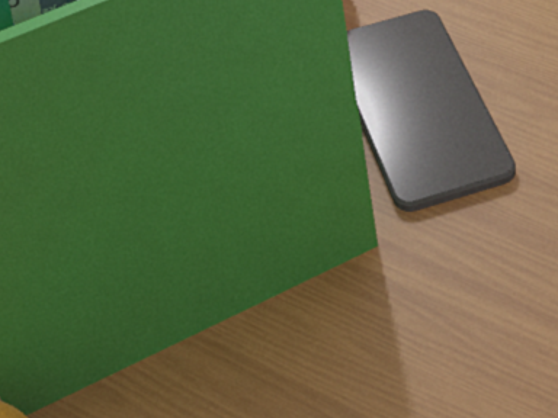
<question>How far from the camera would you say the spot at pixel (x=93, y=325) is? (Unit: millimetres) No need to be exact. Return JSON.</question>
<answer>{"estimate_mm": 629}</answer>
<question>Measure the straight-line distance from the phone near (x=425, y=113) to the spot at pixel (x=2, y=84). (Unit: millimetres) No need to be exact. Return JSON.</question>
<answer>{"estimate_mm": 289}</answer>
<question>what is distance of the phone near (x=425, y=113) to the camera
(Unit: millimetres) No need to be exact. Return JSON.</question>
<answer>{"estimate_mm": 728}</answer>
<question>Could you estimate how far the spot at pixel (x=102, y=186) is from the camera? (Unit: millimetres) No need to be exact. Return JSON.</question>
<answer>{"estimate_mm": 568}</answer>
